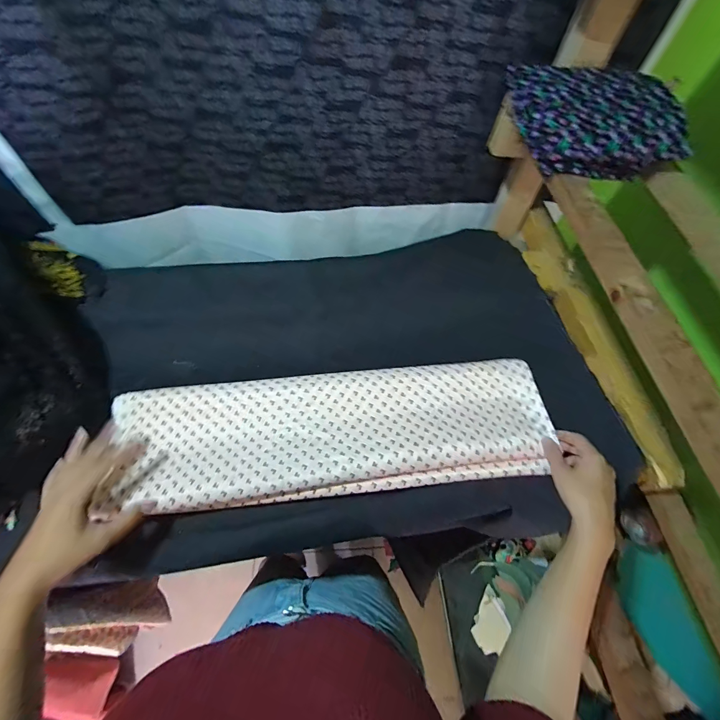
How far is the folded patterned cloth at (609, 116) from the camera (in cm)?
47.9
